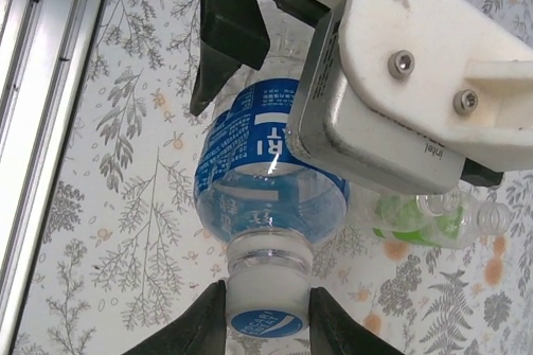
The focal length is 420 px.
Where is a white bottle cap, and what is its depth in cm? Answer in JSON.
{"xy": [268, 294], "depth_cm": 13.9}
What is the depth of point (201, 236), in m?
0.409
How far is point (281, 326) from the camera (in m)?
0.146
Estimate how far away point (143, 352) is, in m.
0.085
